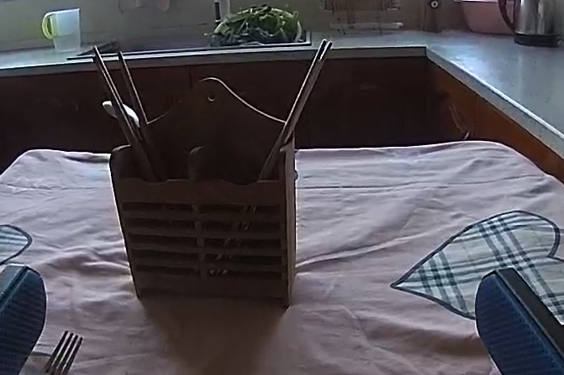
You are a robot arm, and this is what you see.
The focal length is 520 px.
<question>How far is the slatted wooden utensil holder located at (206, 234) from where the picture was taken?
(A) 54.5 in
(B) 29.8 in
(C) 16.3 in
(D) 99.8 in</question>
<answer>(C) 16.3 in</answer>
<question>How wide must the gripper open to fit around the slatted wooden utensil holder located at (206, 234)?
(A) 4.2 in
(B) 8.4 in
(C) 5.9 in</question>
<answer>(C) 5.9 in</answer>
